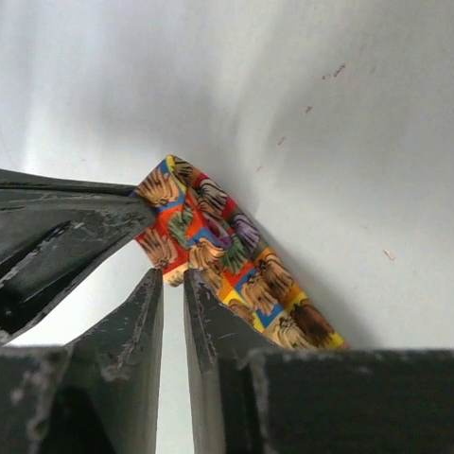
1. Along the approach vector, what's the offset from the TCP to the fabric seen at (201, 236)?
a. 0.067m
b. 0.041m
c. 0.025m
c
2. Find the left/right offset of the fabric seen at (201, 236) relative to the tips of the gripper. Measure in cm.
1.3cm to the right
